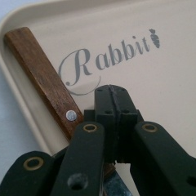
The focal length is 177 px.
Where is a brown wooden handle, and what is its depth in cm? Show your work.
Pixel: (38, 72)
Edges: (35, 88), (57, 73)
Span in the image = √((57 - 35)² + (88 - 73)²) = 27 px
Real span ≈ 1.5 cm
Distance = focal length × real span / span in the image = 177 × 1.5 / 27 = 9.8 cm
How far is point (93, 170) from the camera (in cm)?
5.2
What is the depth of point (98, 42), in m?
0.134
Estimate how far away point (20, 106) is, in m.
0.090
